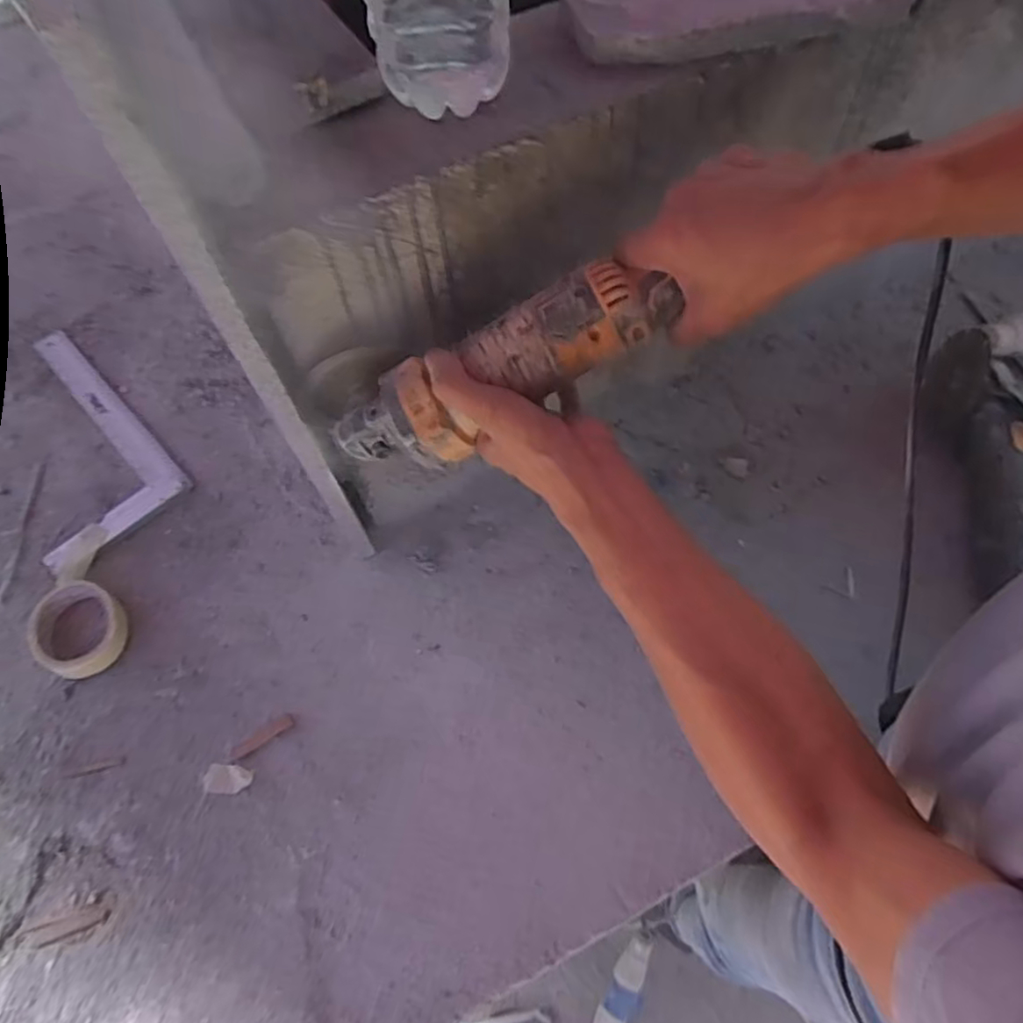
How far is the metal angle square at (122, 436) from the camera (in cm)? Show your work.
Edges: (59, 331), (132, 530)
Real span ~ 25.8 cm
Span in the image = sqrt((132 - 59)**2 + (530 - 331)**2) = 212 px
Focal length ~ 660 px
Depth = focal length * real span / span in the image = 660 * 25.8 / 212 = 80.3 cm
